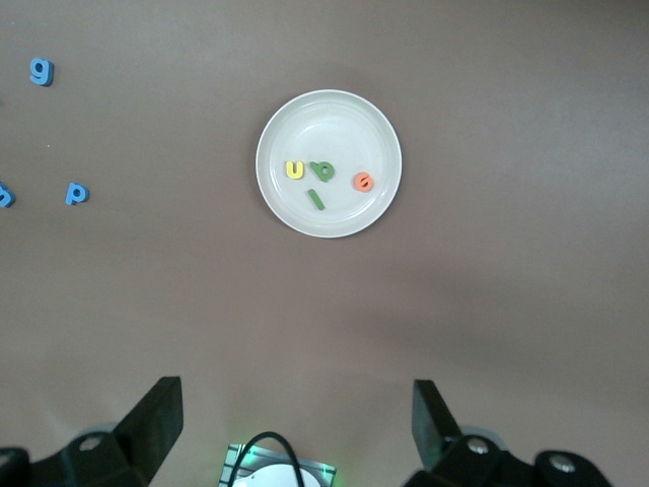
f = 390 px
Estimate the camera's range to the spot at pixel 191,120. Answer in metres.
0.542 m
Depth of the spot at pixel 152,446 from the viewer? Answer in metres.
0.123 m
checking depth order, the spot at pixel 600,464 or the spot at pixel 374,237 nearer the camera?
the spot at pixel 374,237
